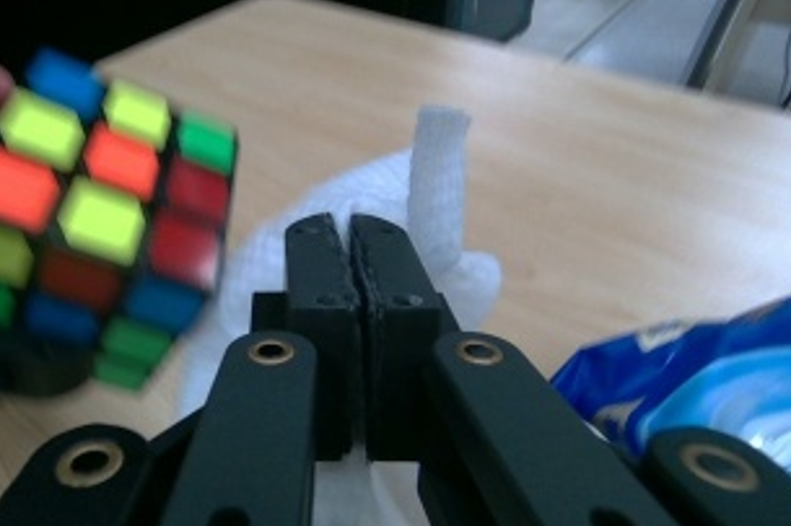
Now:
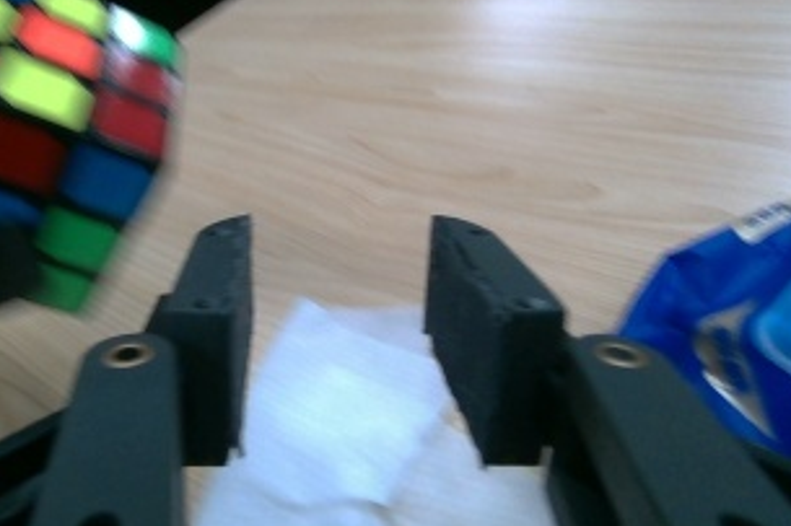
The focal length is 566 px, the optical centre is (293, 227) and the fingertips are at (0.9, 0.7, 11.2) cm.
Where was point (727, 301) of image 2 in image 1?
[621, 397]
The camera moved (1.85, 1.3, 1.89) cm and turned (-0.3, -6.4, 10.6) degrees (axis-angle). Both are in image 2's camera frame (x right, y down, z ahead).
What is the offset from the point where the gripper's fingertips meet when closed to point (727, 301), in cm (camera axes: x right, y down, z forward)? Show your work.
Same point in image 1: (621, 397)
Lens distortion: small
Without the rotation = (621, 397) rotated by (0.3, 6.4, -10.6) degrees = (739, 333)
Shift in y = 333 − 301 = 32 px
Pixels from centre = 333 − 227 = 106 px
Depth = (focal length × move down − pixels from centre × move ahead) / shift = (566 × 1.3 − 106 × 1.89) / 32 = (735.8 − 200.34) / 32 = 535.46 / 32 = 16.7 cm
Right of the camera = (x − centre x) × depth / focal length = (727 − 293) × 16.7 / 566 = 12.8 cm
Down from the camera = (y − centre y) × depth / focal length = (301 − 227) × 16.7 / 566 = 2.2 cm
Offset = (right, down, depth) − fingertips = (12.8, 2.2, 16.7) − (0.9, 0.7, 11.2) = (11.9, 1.5, 5.5) cm
Between the fingers? no
